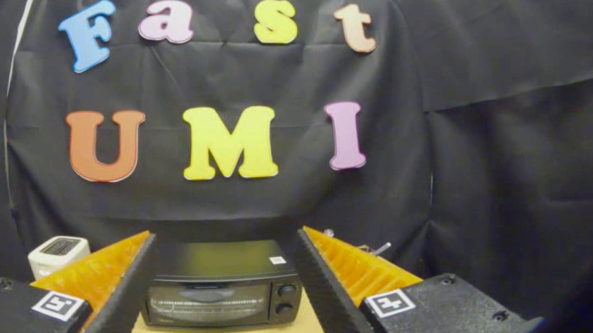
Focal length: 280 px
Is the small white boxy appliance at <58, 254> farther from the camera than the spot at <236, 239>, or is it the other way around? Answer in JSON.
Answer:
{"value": "spot at <236, 239>"}
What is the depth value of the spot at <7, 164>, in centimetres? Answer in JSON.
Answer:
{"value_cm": 65.3}
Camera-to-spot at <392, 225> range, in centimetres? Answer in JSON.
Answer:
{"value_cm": 113.6}
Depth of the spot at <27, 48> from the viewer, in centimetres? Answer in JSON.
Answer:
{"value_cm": 66.4}
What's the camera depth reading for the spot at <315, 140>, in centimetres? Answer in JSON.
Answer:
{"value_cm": 105.7}
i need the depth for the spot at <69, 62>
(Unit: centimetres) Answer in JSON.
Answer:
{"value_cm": 77.7}
